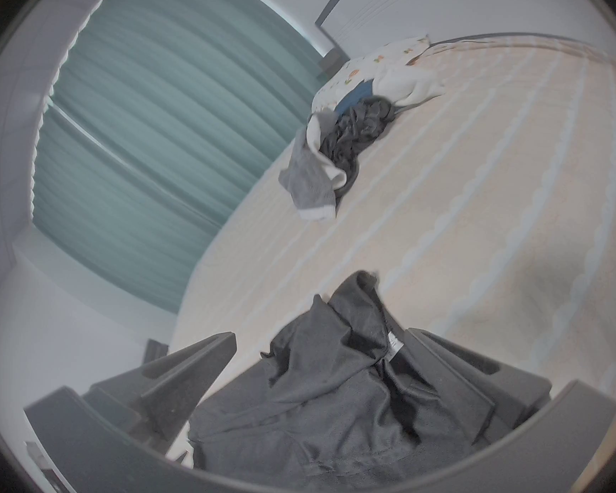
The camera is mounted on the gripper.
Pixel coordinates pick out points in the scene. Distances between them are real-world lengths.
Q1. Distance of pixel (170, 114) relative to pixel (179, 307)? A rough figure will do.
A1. 2281 mm

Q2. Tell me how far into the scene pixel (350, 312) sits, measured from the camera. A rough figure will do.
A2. 201 mm

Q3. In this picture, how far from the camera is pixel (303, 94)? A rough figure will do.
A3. 1213 mm

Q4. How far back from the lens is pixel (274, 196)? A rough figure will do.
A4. 688 mm

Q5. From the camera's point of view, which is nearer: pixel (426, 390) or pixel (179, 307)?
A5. pixel (426, 390)

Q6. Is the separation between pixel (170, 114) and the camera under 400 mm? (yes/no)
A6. no

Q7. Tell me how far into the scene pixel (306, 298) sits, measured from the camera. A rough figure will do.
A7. 285 mm

